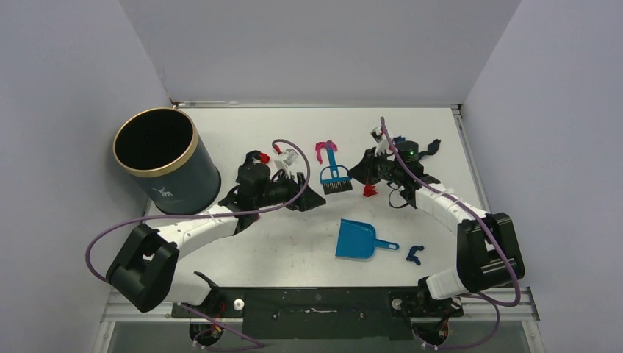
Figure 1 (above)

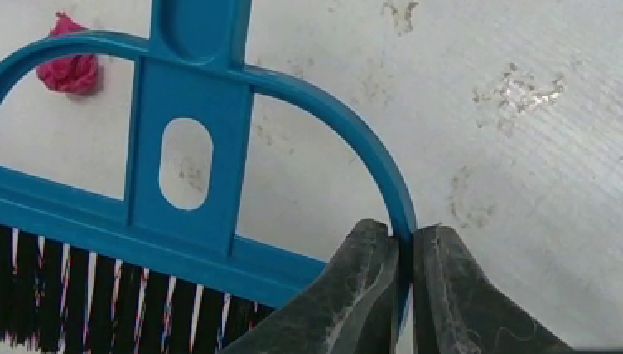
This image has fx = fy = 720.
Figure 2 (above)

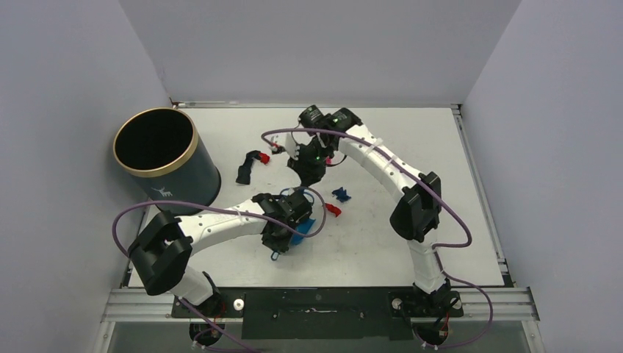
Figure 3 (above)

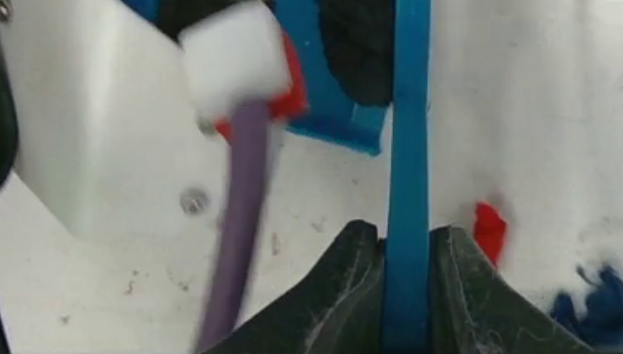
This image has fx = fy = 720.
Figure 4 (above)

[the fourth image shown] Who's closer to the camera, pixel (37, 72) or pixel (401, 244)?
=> pixel (401, 244)
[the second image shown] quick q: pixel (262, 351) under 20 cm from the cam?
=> yes
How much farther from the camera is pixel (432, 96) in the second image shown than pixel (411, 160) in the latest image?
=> 17.3 cm
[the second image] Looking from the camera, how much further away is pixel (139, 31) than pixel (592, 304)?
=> roughly 17.4 cm
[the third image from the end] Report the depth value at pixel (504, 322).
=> roughly 8.8 cm
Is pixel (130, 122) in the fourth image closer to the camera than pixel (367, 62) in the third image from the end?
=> yes
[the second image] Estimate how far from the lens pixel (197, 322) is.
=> roughly 16.6 cm
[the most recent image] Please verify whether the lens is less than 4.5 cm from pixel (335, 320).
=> no
